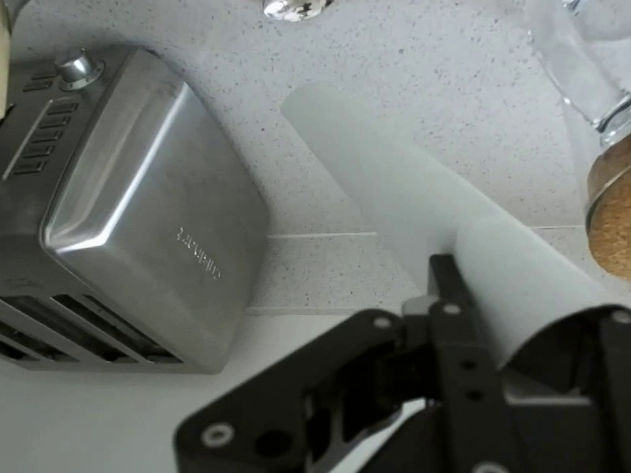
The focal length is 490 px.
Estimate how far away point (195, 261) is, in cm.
42.6
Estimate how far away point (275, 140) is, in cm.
48.7
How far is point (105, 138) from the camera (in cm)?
34.9
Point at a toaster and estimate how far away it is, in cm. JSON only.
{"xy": [99, 212], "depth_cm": 33.1}
